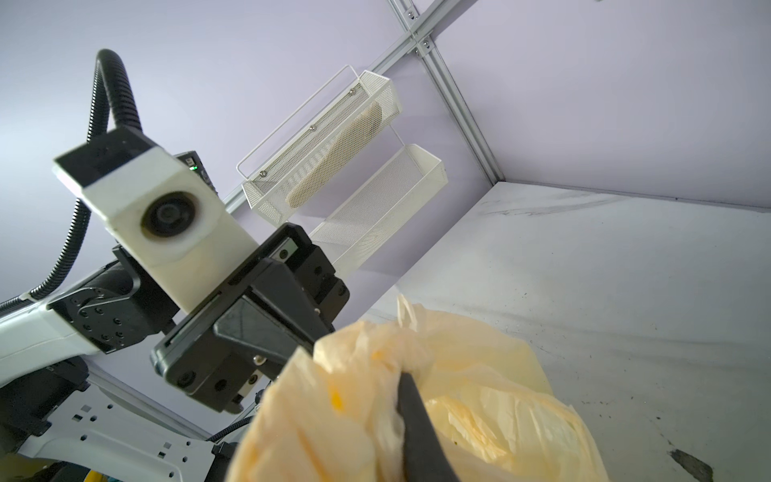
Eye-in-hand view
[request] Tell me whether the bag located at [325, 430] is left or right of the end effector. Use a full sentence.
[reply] Measured against the claw, the bag located at [325, 430] lies left.
